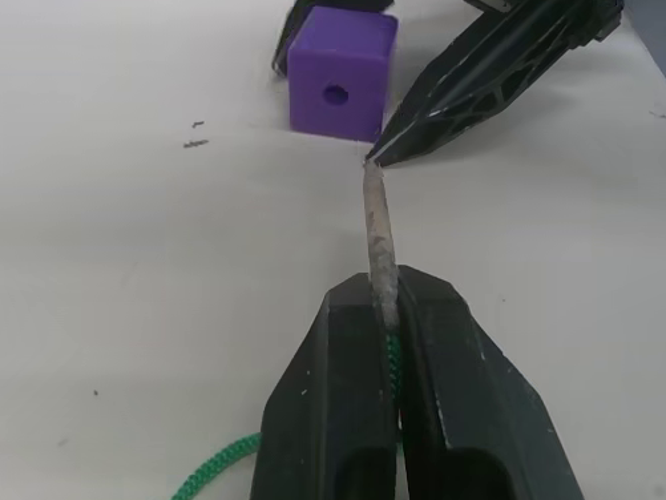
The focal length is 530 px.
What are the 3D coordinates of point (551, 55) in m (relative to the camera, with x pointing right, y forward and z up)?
(0.062, 0.147, 0.056)

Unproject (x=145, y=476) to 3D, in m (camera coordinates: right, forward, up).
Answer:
(-0.034, 0.097, -0.042)

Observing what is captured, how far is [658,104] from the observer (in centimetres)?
18.4

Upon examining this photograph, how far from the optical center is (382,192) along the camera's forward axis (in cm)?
11.4

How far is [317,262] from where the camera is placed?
13.1cm

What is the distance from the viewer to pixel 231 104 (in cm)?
17.5

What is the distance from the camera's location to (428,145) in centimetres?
15.4

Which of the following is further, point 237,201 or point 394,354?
point 237,201

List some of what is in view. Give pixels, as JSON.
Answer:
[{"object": "lace", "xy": [376, 233]}]

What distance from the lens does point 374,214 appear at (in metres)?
0.105

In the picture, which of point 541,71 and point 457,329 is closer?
point 457,329

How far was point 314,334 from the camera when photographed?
3.06 inches

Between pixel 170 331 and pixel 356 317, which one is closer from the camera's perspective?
pixel 356 317

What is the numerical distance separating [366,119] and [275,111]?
3.3 cm

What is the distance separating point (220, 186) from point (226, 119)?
3.2 centimetres

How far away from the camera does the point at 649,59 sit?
0.670ft
